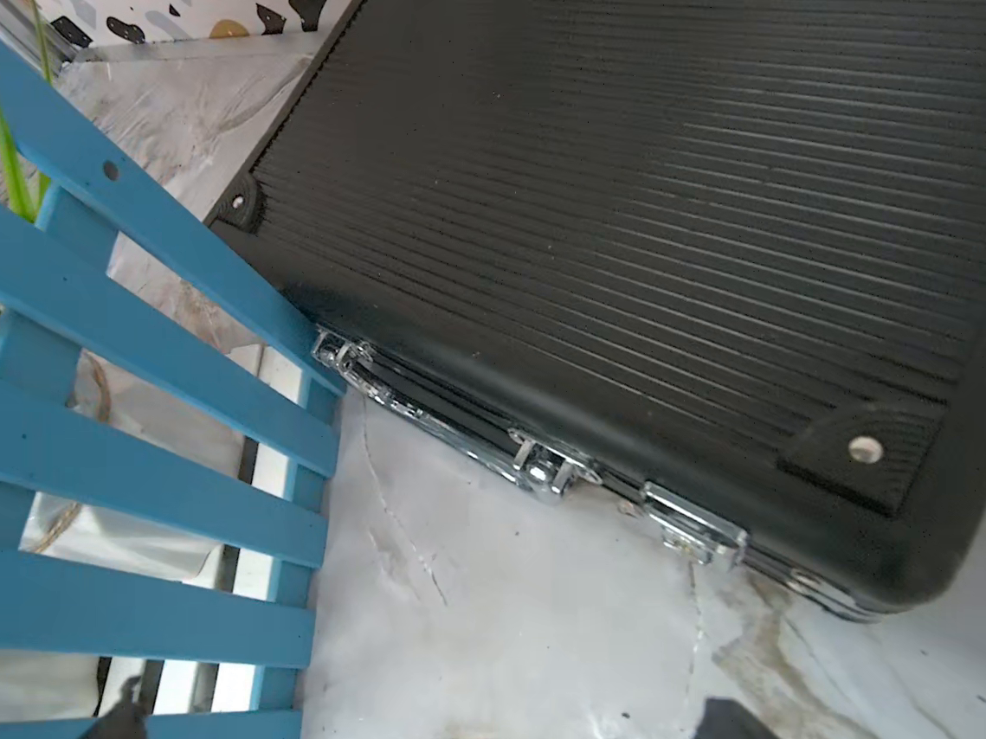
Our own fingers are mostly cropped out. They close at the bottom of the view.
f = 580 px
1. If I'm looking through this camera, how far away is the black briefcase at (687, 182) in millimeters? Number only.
178
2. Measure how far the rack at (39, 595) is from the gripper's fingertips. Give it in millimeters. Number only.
110
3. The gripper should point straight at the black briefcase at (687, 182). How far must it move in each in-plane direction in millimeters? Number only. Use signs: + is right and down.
(78, -64)
